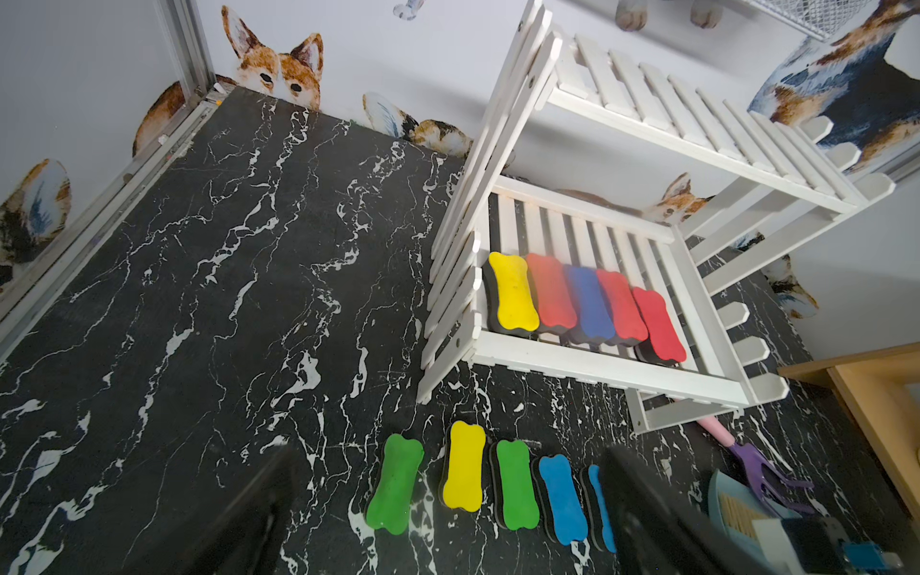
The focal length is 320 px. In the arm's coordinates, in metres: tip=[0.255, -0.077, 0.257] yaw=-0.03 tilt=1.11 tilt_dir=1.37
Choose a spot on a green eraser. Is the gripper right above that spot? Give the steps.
Green eraser: at (388, 510)
Where the gripper would land: (363, 502)
Gap right in the image ≈ 0.020 m
Gap up in the image ≈ -0.005 m
Image right, in the arm's axes = (cos(yaw), sin(yaw)) = (cos(-0.03), sin(-0.03)) = (1.000, -0.030)
Image up, in the arm's axes = (-sin(yaw), cos(yaw)) = (0.030, 1.000)
Move = gap right · image right + gap up · image up = 0.020 · (1.000, -0.030) + (-0.005) · (0.030, 1.000) = (0.020, -0.006) m
New position = tip + move = (0.255, -0.077) + (0.020, -0.006) = (0.275, -0.083) m
Length of the move = √(0.020² + (-0.006)²) = 0.021 m
Lined up (within 0.02 m)? 0.021 ≥ 0.02, so no
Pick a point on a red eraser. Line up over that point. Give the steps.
Red eraser: at (662, 336)
Where the gripper would land: (363, 502)
Gap right in the image ≈ 0.236 m
Gap up in the image ≈ 0.115 m
Image right, in the arm's axes = (cos(yaw), sin(yaw)) = (cos(-0.03), sin(-0.03)) = (1.000, -0.030)
Image up, in the arm's axes = (-sin(yaw), cos(yaw)) = (0.030, 1.000)
Move = gap right · image right + gap up · image up = 0.236 · (1.000, -0.030) + 0.115 · (0.030, 1.000) = (0.239, 0.108) m
New position = tip + move = (0.255, -0.077) + (0.239, 0.108) = (0.494, 0.031) m
Length of the move = √(0.239² + 0.108²) = 0.262 m
Already lined up (within 0.02 m)? 0.262 ≥ 0.02, so no
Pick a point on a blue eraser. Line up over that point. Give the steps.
Blue eraser: at (595, 330)
Where the gripper would land: (363, 502)
Gap right in the image ≈ 0.162 m
Gap up in the image ≈ 0.111 m
Image right, in the arm's axes = (cos(yaw), sin(yaw)) = (cos(-0.03), sin(-0.03)) = (1.000, -0.030)
Image up, in the arm's axes = (-sin(yaw), cos(yaw)) = (0.030, 1.000)
Move = gap right · image right + gap up · image up = 0.162 · (1.000, -0.030) + 0.111 · (0.030, 1.000) = (0.165, 0.106) m
New position = tip + move = (0.255, -0.077) + (0.165, 0.106) = (0.420, 0.029) m
Length of the move = √(0.165² + 0.106²) = 0.196 m
Already lined up (within 0.02 m)? 0.196 ≥ 0.02, so no
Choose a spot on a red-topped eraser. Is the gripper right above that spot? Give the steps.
Red-topped eraser: at (630, 328)
Where the gripper would land: (363, 502)
Gap right in the image ≈ 0.202 m
Gap up in the image ≈ 0.119 m
Image right, in the arm's axes = (cos(yaw), sin(yaw)) = (cos(-0.03), sin(-0.03)) = (1.000, -0.030)
Image up, in the arm's axes = (-sin(yaw), cos(yaw)) = (0.030, 1.000)
Move = gap right · image right + gap up · image up = 0.202 · (1.000, -0.030) + 0.119 · (0.030, 1.000) = (0.206, 0.113) m
New position = tip + move = (0.255, -0.077) + (0.206, 0.113) = (0.461, 0.036) m
Length of the move = √(0.206² + 0.113²) = 0.235 m
Lined up (within 0.02 m)? 0.235 ≥ 0.02, so no
